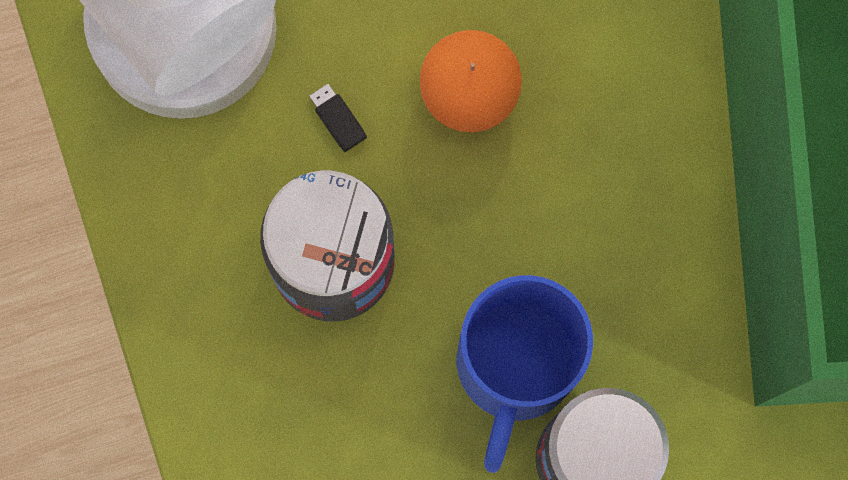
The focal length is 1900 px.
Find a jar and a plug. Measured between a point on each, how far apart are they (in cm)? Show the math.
Jar: at (328, 245), depth ≈ 106.7 cm
Plug: at (338, 118), depth ≈ 118.5 cm
Gap across the image ≈ 7.9 cm
Depth gap = 118.5 - 106.7 = 11.8 cm
Distance = sqrt(gap across the image^2 + depth gap^2) = sqrt(7.9^2 + 11.8^2) = 14.2 cm
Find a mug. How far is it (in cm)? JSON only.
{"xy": [522, 353], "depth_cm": 116.4}
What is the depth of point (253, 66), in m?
1.17
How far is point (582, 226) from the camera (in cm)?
118.2
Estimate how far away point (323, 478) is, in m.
1.15
